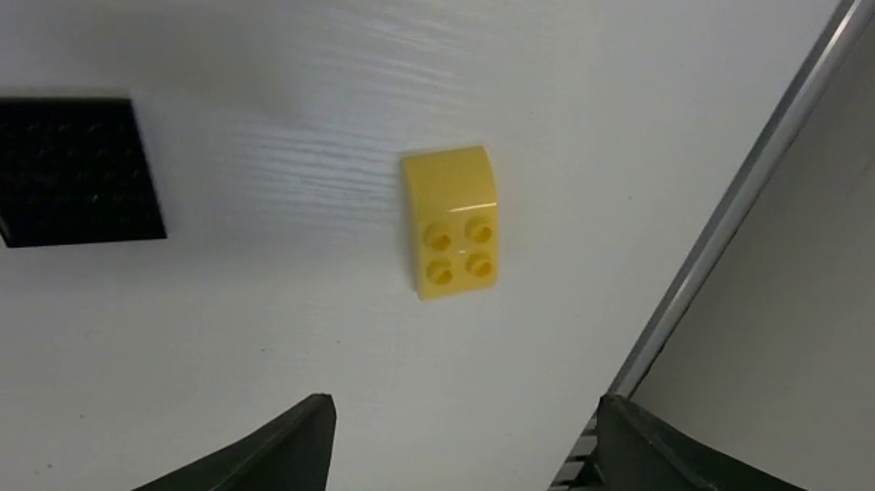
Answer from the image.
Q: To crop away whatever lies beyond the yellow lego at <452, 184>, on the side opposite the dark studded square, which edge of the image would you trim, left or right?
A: Right
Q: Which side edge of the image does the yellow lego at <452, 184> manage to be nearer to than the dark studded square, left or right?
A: Right
